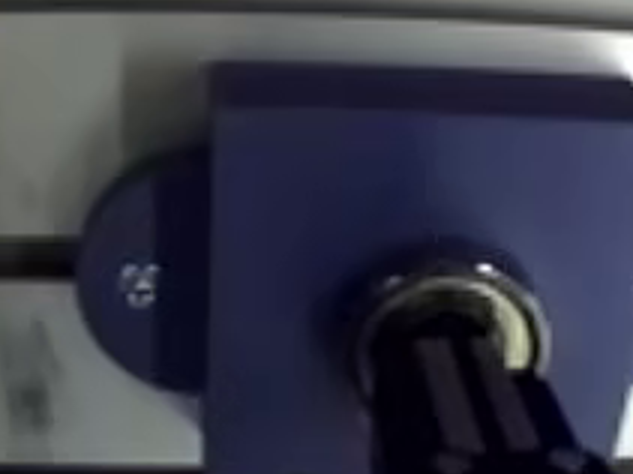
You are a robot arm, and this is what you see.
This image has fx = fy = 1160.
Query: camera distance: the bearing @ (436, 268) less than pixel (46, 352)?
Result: yep
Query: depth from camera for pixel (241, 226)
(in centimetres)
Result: 17.7 centimetres
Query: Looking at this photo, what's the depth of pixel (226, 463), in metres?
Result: 0.195 metres
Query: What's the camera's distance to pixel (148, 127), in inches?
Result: 7.7 inches
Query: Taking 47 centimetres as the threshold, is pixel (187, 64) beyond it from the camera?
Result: nope
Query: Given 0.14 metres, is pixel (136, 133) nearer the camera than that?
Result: nope
